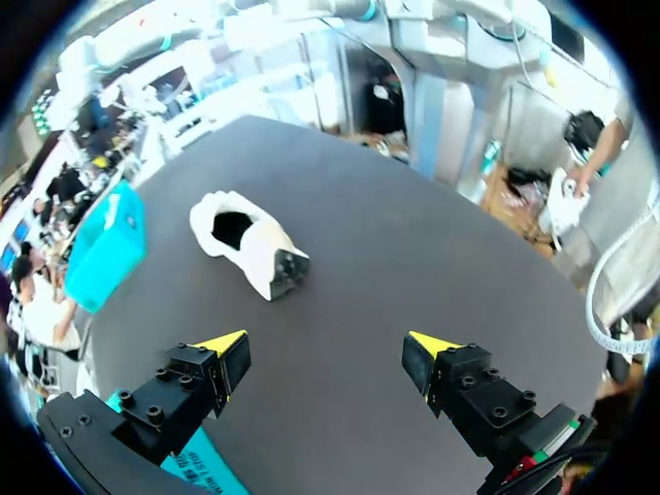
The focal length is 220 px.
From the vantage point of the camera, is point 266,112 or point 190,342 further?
point 266,112

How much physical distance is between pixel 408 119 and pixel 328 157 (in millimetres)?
462

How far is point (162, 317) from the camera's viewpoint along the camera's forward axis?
1.066ft

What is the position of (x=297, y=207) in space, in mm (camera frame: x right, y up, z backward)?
(-62, 91, -434)

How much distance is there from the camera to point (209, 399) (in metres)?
0.060

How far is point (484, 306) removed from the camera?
0.263 meters

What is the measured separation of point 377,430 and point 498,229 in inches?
16.10

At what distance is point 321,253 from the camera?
1.187 ft

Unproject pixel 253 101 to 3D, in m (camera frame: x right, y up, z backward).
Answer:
(-0.615, 1.242, -1.405)

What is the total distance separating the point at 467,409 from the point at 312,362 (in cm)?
24.7

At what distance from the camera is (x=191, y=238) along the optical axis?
43.5 centimetres

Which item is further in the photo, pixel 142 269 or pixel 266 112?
pixel 266 112

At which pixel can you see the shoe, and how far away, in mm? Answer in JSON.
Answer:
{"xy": [249, 242], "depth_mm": 263}

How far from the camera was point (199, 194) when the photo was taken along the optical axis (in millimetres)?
537

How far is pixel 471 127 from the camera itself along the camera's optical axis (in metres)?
0.514

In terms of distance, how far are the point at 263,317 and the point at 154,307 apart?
26.9 cm

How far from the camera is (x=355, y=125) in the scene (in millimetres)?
1902

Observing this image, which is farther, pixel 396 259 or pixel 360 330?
pixel 396 259
